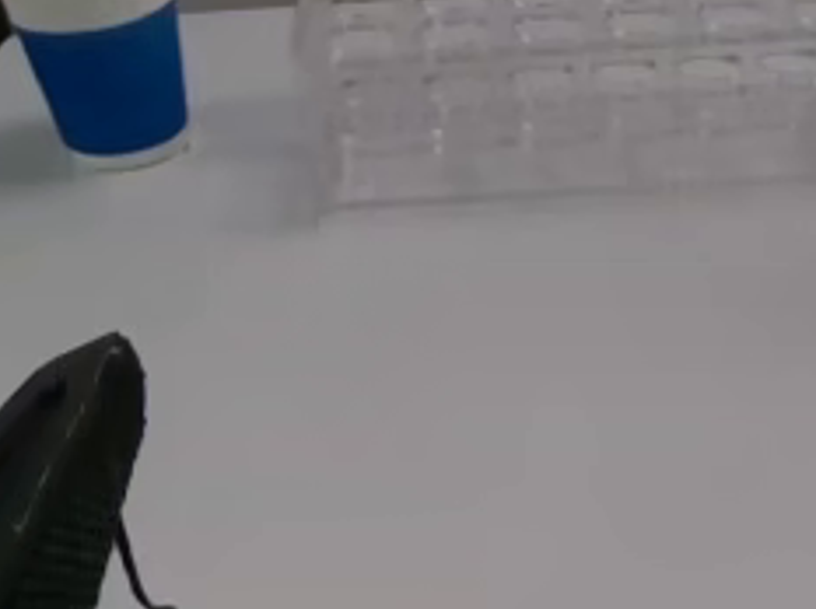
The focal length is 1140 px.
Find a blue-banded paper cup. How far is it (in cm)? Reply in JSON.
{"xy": [92, 15], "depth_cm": 46.5}
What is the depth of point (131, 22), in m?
0.474
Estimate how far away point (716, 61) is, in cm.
44.7
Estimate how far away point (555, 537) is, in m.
0.332
